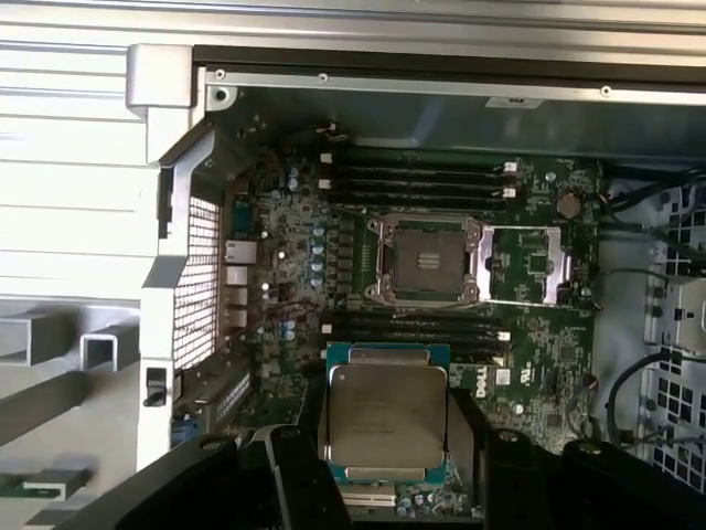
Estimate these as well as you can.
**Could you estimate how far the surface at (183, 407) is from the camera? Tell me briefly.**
Looks like 10.0 in.

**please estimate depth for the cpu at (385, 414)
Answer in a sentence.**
It's about 6.2 in away.

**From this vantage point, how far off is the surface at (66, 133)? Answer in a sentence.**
It's about 15.0 in away.

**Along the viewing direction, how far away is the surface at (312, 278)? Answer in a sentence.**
I'd estimate 14.2 in.

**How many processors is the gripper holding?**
The gripper is holding one processor.

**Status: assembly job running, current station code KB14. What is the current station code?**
The current station code is KB14.

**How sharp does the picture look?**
Slightly soft and grainy

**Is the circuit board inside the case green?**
Yes, the circuit board is green.

